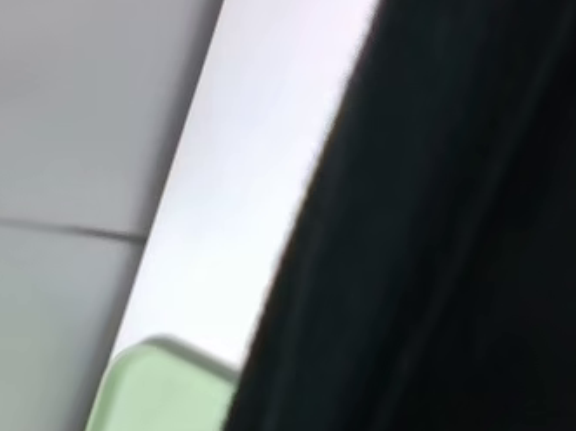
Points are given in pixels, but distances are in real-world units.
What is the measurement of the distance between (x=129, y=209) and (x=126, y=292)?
58 mm

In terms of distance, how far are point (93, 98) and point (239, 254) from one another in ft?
0.426

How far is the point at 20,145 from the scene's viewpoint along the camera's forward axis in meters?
0.596

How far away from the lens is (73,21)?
597 millimetres

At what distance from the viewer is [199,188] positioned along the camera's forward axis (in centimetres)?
67.0

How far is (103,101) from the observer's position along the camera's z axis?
2.087 feet

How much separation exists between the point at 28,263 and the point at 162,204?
0.099m

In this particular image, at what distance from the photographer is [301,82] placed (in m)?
0.638

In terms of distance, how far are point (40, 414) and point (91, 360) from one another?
1.91 inches

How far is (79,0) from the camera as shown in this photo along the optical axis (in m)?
0.595

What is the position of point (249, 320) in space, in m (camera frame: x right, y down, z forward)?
(-0.023, 0.064, 0.638)

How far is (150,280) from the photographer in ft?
2.238

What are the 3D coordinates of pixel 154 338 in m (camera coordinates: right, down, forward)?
(-0.086, 0.079, 0.672)

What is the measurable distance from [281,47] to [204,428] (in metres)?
0.237

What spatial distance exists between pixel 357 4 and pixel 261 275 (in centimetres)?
16.8

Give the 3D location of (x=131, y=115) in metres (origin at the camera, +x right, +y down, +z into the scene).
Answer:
(-0.098, -0.063, 0.659)

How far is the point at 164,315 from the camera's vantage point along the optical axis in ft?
2.208

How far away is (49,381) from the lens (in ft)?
2.231
